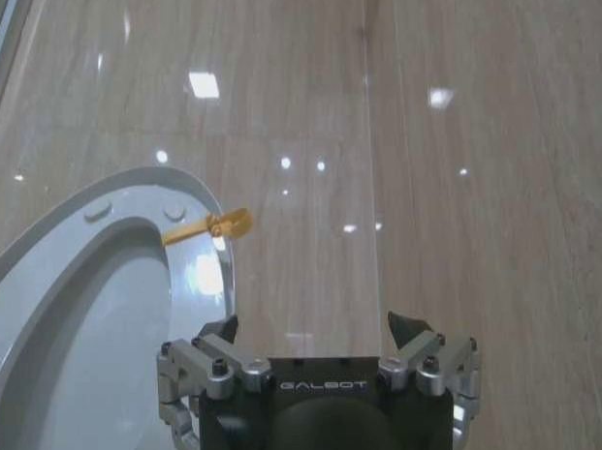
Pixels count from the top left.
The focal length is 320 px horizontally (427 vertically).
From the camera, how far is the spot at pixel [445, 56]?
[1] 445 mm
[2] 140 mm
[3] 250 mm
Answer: 1
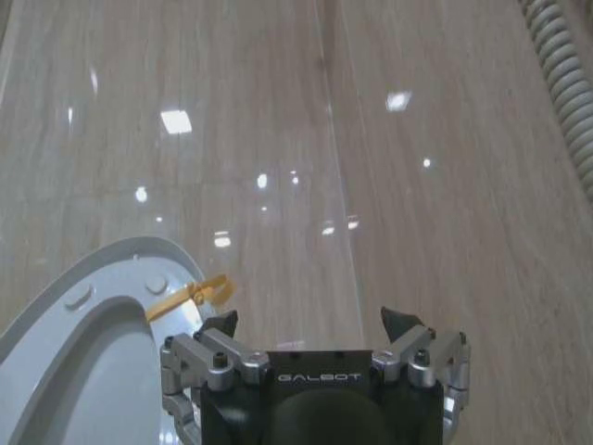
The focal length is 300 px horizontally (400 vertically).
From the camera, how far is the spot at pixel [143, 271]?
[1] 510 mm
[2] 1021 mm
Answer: 1
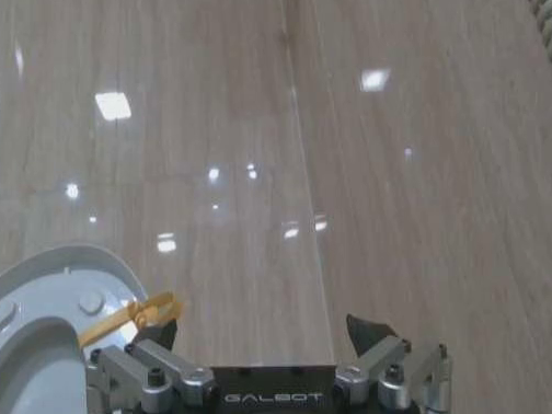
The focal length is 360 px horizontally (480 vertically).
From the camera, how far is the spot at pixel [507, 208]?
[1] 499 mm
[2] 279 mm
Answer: 2
